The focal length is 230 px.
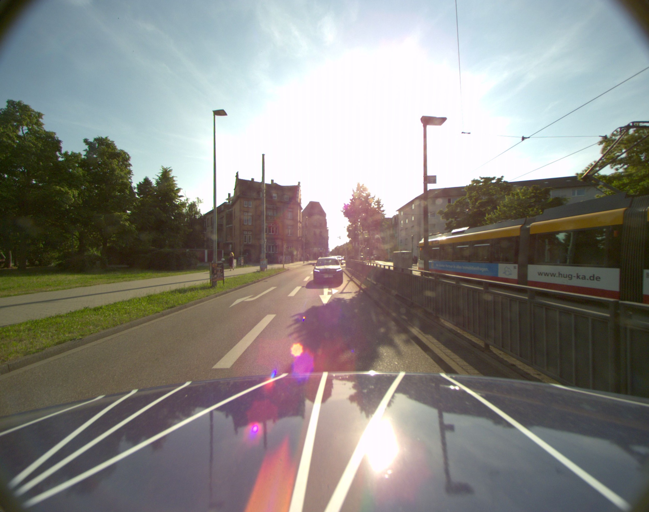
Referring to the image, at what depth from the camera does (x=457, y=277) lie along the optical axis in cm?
1459

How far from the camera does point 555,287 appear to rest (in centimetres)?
830

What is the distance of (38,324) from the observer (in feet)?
17.6

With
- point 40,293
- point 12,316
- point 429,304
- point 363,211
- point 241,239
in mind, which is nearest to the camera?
point 429,304

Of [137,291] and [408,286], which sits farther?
[137,291]

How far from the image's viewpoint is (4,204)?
50.2ft

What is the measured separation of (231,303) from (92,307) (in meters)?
3.99

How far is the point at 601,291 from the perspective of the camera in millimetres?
6894

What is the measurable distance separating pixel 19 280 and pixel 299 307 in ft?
57.7

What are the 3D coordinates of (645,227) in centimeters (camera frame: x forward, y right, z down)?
(603, 846, -83)

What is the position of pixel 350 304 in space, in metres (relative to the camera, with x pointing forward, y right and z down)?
(7.97, 0.85, 1.59)

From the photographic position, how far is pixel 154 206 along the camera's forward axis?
27018 mm

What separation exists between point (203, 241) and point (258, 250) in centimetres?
2373

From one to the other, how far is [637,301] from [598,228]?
226cm

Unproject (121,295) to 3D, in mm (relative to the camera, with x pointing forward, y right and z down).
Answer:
(9176, -8230, 1469)

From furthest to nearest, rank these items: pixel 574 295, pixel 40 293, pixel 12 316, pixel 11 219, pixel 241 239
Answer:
pixel 241 239
pixel 11 219
pixel 40 293
pixel 574 295
pixel 12 316

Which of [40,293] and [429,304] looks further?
[40,293]

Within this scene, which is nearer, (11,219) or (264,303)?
(264,303)

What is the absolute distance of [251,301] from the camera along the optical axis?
29.3 feet

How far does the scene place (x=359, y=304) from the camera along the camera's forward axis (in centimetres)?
790

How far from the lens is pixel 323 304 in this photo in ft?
26.6

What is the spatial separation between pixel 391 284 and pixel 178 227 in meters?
28.6

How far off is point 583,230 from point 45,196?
30.1 m
